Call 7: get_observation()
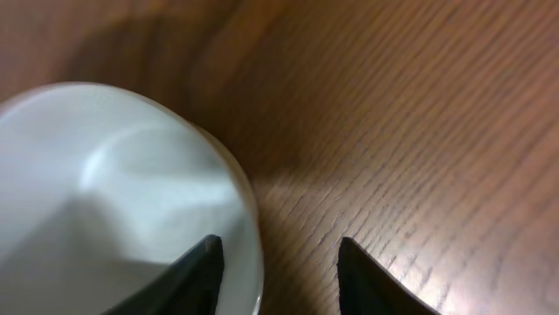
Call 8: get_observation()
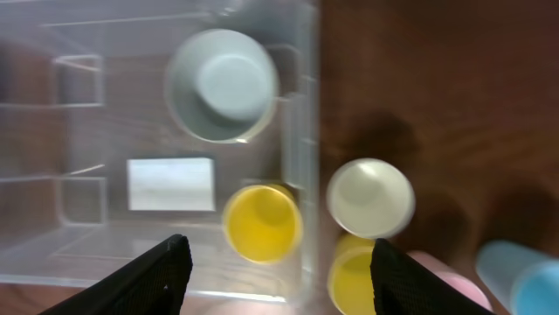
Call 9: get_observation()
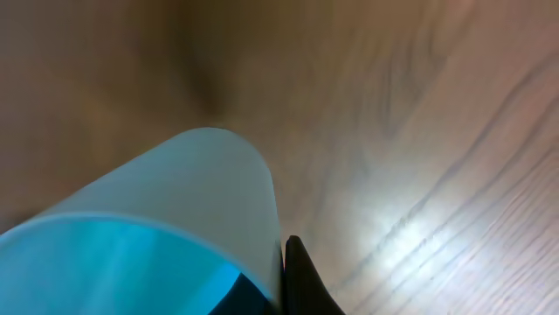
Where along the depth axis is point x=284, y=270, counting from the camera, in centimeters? 7.4 cm
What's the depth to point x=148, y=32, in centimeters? 20.0 cm
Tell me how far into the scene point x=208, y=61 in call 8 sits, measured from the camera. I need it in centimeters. 34.6 cm
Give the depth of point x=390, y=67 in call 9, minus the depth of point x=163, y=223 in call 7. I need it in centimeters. 5.5 cm
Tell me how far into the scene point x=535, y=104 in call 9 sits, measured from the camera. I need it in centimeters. 18.5 cm
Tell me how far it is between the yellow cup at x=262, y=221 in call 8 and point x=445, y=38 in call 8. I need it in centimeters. 31.4 cm
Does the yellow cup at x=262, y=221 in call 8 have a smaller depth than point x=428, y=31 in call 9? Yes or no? no
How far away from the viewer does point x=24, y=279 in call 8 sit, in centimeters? 27.9 cm
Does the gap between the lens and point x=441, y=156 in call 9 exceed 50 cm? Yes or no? no
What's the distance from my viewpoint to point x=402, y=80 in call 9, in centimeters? 19.0 cm
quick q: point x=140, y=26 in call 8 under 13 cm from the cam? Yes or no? no
